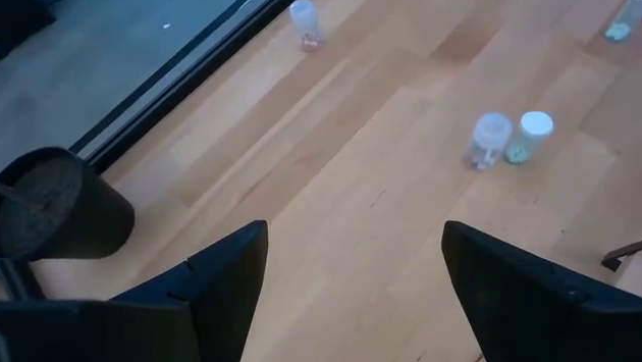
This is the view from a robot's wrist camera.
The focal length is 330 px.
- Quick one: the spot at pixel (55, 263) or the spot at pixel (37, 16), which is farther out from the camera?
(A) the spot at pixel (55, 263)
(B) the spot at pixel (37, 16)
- B
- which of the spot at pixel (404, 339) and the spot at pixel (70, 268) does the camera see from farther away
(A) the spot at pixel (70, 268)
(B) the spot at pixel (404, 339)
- A
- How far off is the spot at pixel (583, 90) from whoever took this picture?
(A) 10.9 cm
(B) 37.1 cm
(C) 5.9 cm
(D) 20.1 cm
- B
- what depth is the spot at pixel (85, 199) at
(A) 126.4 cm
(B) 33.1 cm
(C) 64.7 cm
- B
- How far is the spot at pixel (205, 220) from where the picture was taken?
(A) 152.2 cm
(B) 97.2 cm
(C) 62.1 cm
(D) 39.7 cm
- D
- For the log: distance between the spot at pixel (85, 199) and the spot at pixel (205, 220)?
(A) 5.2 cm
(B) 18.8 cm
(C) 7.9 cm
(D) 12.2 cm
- D
